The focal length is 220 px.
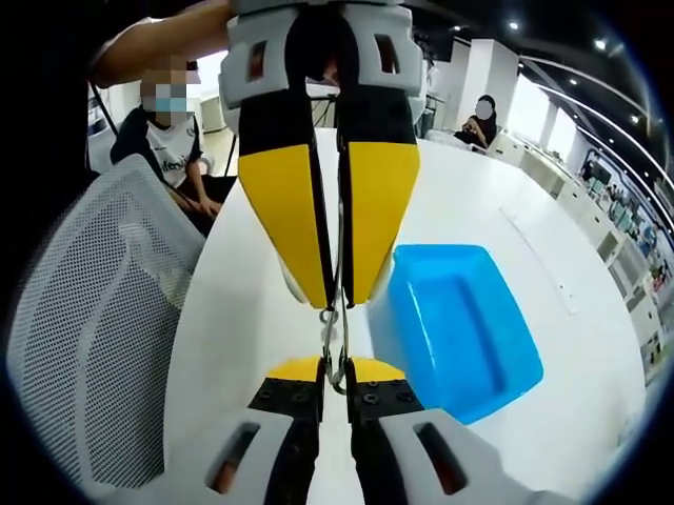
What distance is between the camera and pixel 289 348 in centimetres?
18.2

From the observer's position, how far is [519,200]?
19.02 inches

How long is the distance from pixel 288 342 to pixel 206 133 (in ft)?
14.91

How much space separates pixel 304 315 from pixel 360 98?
0.19 m

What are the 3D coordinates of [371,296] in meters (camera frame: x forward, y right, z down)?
(0.065, 0.009, 0.012)

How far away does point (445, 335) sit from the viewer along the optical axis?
0.654 ft

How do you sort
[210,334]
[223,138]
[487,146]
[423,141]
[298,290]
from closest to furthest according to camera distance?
[298,290] → [210,334] → [423,141] → [487,146] → [223,138]

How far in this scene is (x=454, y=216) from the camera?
14.09 inches

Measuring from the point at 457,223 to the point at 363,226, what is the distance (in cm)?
34.8

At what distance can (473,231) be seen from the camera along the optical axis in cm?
33.2

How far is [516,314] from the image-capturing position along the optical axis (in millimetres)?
163

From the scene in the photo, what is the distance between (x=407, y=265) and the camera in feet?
0.72

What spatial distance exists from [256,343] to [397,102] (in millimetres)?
201

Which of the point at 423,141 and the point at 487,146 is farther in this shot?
the point at 487,146

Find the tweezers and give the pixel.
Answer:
[334, 339]

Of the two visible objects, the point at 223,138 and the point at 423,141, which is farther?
the point at 223,138

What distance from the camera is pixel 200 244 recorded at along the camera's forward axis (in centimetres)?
25.8

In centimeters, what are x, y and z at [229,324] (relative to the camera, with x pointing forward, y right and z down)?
(19.0, -10.7, 6.5)
